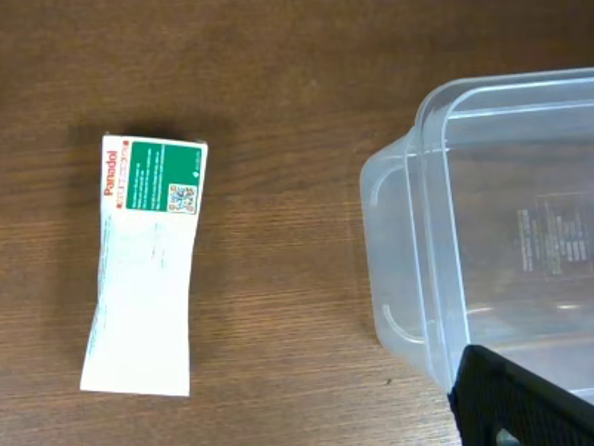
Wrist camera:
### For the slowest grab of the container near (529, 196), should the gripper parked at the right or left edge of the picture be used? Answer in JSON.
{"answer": "left"}

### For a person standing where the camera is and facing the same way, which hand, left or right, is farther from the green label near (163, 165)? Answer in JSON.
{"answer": "right"}

